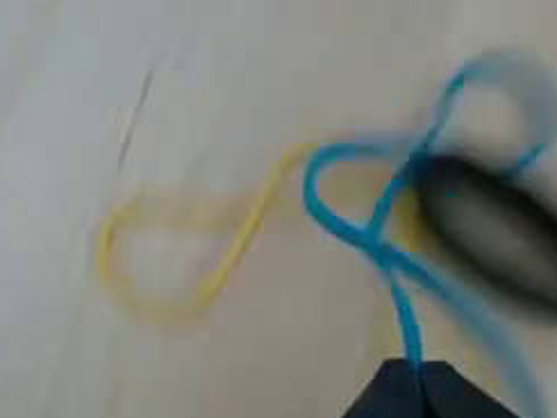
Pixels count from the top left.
**Question:** Would you say point (x=419, y=239) sits under 10 centimetres away from the camera? Answer yes or no.
**Answer:** No

**Question:** Depth reading at point (x=499, y=394), in cm?
**Answer:** 17.2 centimetres

**Question:** Tell me how far into the scene point (x=305, y=335) sits, measured from the camera. [cm]
**Answer:** 17.1 centimetres

**Question:** Can you tell how far point (x=369, y=348) is from the camera, in cm?
**Answer:** 17.2 centimetres

**Question:** What's the 3D distance point (x=499, y=394) to point (x=439, y=35), in cm?
**Answer:** 9.3 centimetres

**Question:** what's the real distance point (x=369, y=348) to point (x=314, y=60)
[cm]
**Answer:** 7.3 centimetres

